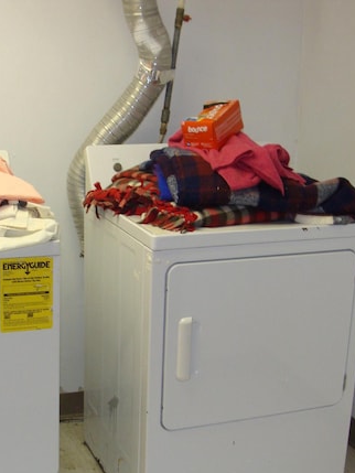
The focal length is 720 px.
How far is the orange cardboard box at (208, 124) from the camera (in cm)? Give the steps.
Opposite edges: (181, 126), (243, 126)
Physical span ~ 18.1 cm
Apparent span = 243 - 181 = 62 px
Distance = focal length * physical span / apparent span = 720 * 18.1 / 62 = 210.2 cm
